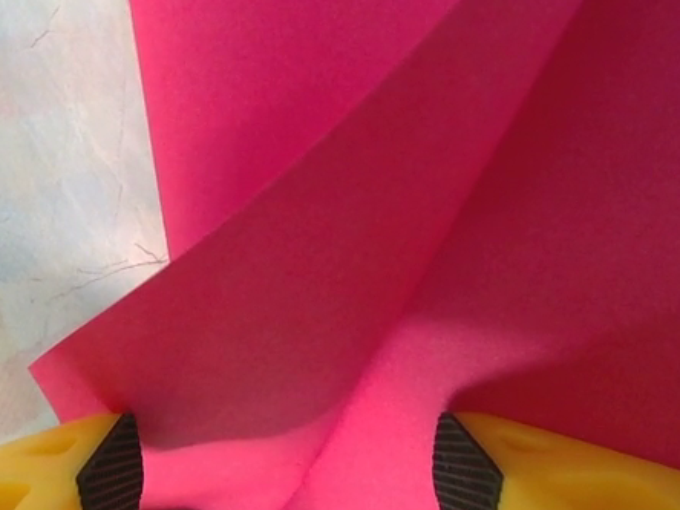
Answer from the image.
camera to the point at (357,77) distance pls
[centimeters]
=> 7.9 cm
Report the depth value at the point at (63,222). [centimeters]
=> 14.5 cm
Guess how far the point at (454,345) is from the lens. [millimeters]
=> 88 mm
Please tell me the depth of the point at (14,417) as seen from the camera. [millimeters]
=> 234 mm
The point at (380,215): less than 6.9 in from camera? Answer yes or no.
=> Yes
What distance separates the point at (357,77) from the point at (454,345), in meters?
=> 0.040 m
